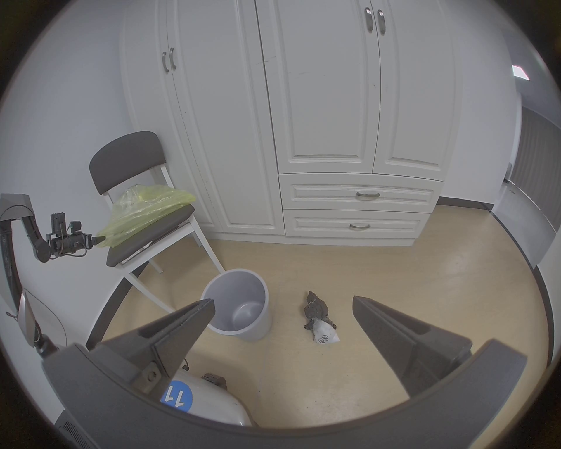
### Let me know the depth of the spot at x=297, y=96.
0.429 m

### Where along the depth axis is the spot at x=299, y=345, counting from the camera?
0.487 m

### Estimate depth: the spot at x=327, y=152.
0.542 m

